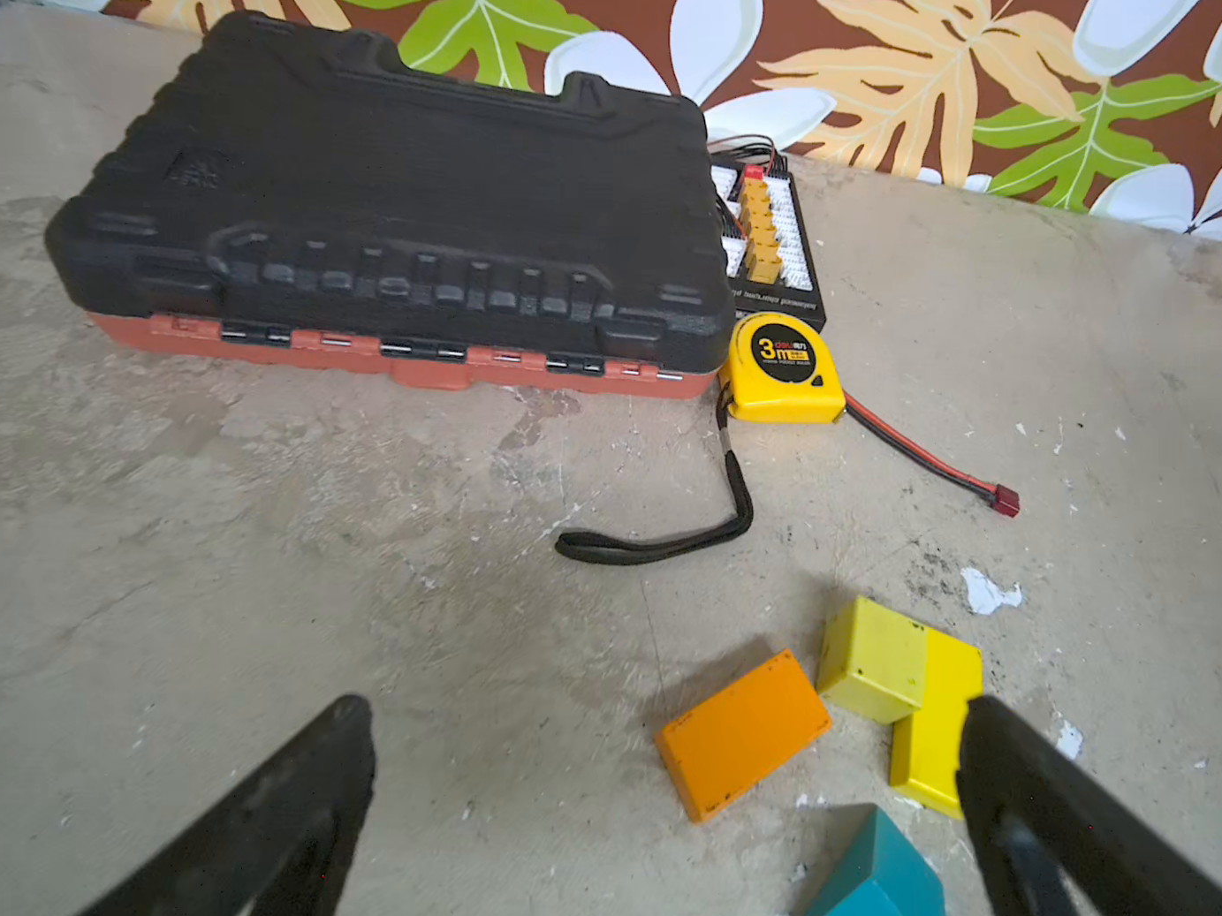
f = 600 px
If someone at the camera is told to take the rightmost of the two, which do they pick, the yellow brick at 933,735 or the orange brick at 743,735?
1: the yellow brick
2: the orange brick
1
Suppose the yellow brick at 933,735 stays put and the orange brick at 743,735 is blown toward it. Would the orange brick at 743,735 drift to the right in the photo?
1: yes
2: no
1
